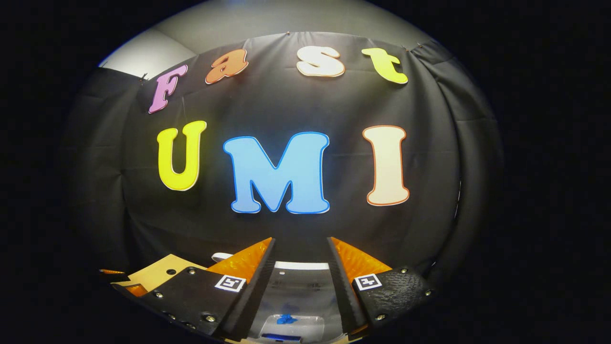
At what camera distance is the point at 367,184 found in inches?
18.02

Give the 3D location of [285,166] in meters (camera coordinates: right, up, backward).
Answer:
(-0.051, 0.033, -0.463)

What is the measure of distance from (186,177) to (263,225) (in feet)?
1.153

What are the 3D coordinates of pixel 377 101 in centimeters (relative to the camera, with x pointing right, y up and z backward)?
(26.9, 30.2, -44.1)

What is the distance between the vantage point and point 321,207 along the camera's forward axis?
0.466m

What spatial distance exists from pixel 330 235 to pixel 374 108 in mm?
517

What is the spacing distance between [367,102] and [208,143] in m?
0.578

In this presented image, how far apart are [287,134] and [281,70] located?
30.8 centimetres

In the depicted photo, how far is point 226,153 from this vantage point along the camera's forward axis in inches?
18.48

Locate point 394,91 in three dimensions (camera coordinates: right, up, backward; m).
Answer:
(0.364, 0.377, -0.435)

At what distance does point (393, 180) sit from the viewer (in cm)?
45.1

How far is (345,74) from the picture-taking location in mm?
444

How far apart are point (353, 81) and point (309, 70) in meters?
0.171

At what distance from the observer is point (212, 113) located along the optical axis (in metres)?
0.447

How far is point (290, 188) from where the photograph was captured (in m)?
0.466

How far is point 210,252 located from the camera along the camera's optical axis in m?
0.497

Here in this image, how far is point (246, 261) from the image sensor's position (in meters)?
0.094

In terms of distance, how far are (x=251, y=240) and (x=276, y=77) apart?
2.243 ft
